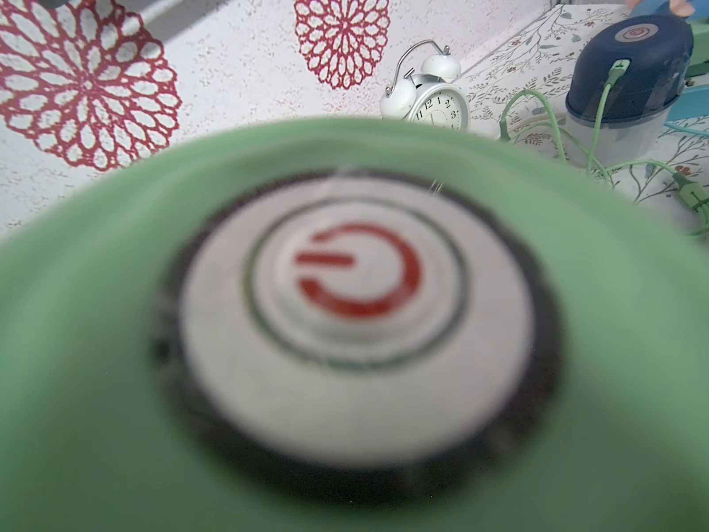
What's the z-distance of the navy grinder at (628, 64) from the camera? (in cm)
It's 26.2 cm away.
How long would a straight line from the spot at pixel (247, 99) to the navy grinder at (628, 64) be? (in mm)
I get 456 mm.
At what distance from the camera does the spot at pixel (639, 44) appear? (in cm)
Somewhere near 25.8 cm.
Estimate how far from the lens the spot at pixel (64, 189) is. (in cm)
It's about 41.0 cm away.
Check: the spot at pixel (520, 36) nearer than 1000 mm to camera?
yes
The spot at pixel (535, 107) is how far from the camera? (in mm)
419 mm.
